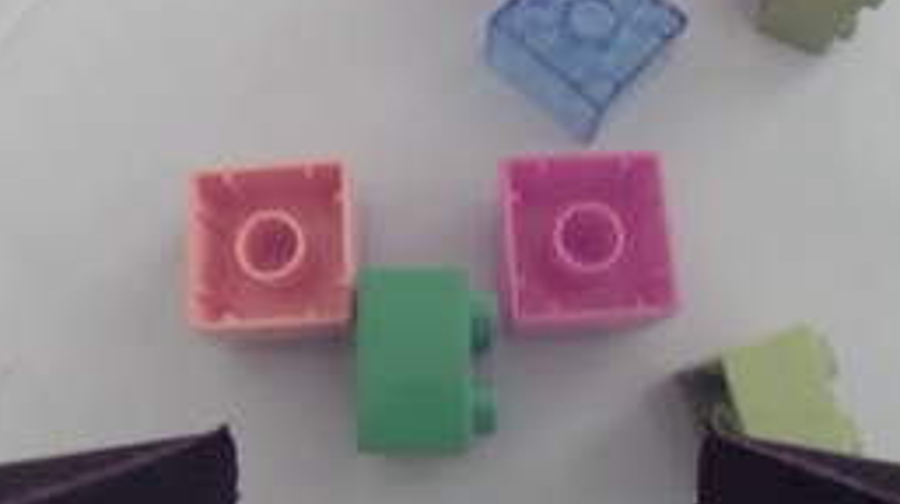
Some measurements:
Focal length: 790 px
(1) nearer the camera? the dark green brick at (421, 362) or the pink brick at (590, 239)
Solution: the dark green brick
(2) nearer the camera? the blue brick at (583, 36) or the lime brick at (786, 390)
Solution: the lime brick
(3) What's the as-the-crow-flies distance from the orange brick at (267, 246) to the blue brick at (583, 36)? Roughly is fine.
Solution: 8cm
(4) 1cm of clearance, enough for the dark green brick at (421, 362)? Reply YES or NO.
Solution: NO
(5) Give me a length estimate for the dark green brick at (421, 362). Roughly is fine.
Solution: 3cm
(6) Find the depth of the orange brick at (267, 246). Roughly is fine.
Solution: 15cm
